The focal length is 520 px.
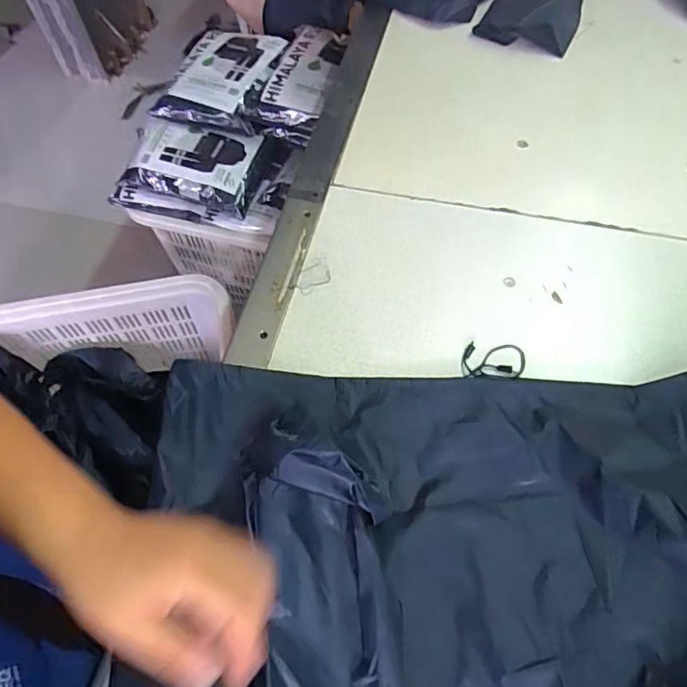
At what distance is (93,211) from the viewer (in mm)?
1841

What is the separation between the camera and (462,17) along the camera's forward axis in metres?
0.909

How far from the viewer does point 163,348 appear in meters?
1.305

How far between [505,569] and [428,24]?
88.7cm

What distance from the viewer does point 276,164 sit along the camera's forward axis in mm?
1281

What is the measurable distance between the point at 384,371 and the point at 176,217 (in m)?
0.879

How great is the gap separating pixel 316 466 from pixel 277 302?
24.6cm

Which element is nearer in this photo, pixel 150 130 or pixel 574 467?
pixel 574 467

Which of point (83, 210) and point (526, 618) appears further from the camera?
point (83, 210)

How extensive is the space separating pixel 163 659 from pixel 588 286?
55.1cm

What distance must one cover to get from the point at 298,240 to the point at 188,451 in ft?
0.950

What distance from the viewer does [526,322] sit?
0.571m

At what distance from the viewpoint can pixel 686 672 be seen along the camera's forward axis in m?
0.359

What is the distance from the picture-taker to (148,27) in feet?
7.291

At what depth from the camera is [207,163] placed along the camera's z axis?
1177mm

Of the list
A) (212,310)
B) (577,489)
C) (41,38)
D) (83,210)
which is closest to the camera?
(577,489)

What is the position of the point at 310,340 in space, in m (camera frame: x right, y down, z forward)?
(-0.036, -0.004, 0.561)

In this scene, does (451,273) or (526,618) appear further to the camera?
(451,273)

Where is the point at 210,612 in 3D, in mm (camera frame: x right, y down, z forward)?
(-75, 151, 292)

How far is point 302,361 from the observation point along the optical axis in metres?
0.545

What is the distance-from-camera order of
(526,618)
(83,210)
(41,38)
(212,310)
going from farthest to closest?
1. (41,38)
2. (83,210)
3. (212,310)
4. (526,618)

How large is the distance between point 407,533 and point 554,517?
0.127 m

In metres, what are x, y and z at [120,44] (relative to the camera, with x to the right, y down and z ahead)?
(-0.922, -1.238, 2.143)
